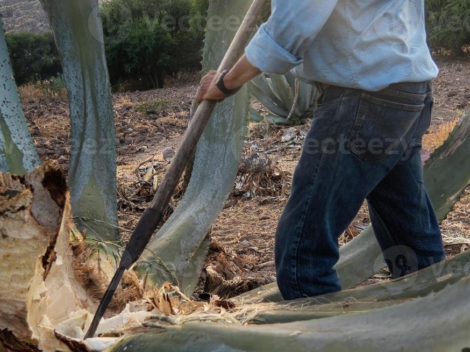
1. Work out whether the severed agave leaf seen at (229, 115) or the blue jeans seen at (354, 176) is the more distant one.
The severed agave leaf
2. Could you estimate how far the long-handled digging tool seen at (180, 157) is from the camera?
Approximately 2.47 m
3. Estimate the distance that separates the severed agave leaf seen at (229, 115) and the blue jeans seen at (354, 176).
Approximately 0.66 m
